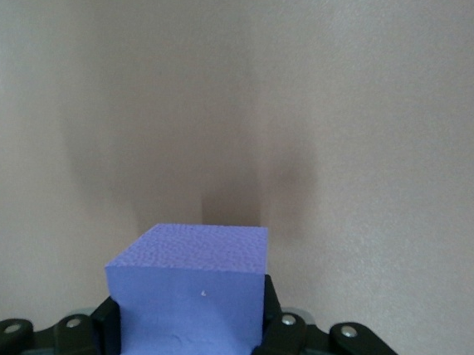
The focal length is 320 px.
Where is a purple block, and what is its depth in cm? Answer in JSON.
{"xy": [186, 284], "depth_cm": 11.4}
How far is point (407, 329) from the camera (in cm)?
17.6
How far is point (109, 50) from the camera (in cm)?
18.9
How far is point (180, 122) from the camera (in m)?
0.186
